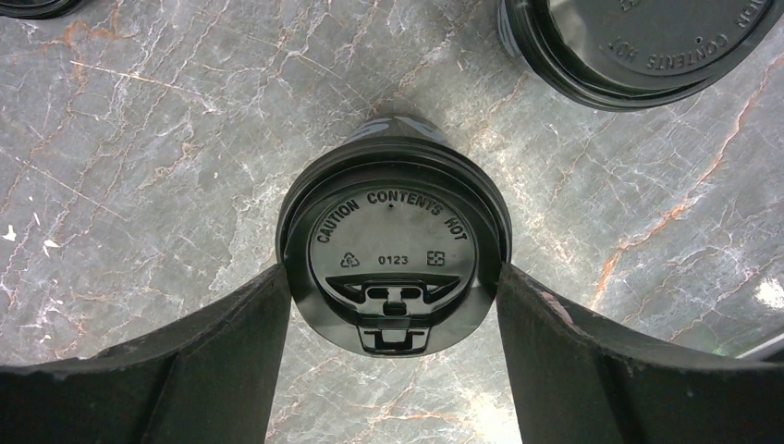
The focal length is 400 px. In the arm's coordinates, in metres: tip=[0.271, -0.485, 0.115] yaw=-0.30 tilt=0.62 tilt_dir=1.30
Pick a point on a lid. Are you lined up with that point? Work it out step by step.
Lid: at (396, 236)
Spot straight below the gripper: (393, 273)
Offset right in the image ~ 0.001 m
Offset up in the image ~ 0.019 m
Image right, in the arm's axes = (cos(yaw), sin(yaw)) = (cos(-0.30), sin(-0.30)) = (0.955, -0.296)
Image up, in the arm's axes = (-sin(yaw), cos(yaw)) = (0.296, 0.955)
Move = offset right * image right + offset up * image up = 0.001 * (0.955, -0.296) + 0.019 * (0.296, 0.955) = (0.007, 0.018) m
Target = tip + move = (0.271, -0.485) + (0.007, 0.018) = (0.278, -0.467) m
Distance to move = sqrt(0.007**2 + 0.018**2) = 0.019 m
Lined up (within 0.02 m)? 0.019 < 0.02, so yes
